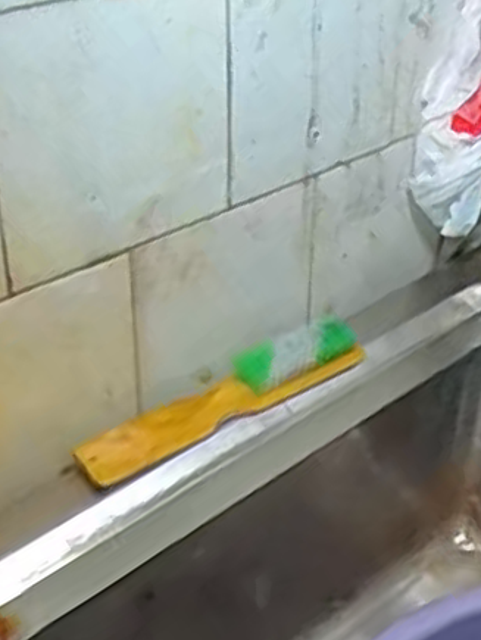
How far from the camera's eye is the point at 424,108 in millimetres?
640

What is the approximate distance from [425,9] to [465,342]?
0.236m

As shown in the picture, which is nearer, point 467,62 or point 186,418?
point 186,418

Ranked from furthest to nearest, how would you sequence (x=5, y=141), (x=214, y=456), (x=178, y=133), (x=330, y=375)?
(x=330, y=375) > (x=214, y=456) > (x=178, y=133) > (x=5, y=141)

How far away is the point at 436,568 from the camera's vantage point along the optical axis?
0.744 m

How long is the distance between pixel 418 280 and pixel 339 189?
146 millimetres

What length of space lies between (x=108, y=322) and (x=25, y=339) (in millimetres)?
53

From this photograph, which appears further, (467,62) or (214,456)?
(467,62)

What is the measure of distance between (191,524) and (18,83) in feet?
0.858

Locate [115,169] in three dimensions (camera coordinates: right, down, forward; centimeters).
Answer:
(-6.8, -8.2, 48.6)

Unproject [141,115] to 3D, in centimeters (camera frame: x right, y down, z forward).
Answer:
(-5.3, -11.0, 47.6)

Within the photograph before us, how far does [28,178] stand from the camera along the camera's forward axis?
1.504ft

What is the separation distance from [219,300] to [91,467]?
13.3 cm

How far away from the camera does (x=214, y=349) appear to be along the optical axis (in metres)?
0.594

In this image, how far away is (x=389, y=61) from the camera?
0.597 meters

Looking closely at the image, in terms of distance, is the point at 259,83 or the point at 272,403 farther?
the point at 272,403

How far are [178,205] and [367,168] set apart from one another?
171 millimetres

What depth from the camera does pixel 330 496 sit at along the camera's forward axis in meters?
0.608

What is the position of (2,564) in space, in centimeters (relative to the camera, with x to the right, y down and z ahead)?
(-12.6, 12.8, 49.2)

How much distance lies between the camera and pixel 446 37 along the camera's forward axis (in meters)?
0.627

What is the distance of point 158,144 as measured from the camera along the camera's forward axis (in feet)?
1.619

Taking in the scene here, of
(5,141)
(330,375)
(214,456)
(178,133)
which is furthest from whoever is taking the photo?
(330,375)

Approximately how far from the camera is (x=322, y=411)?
1.952 ft
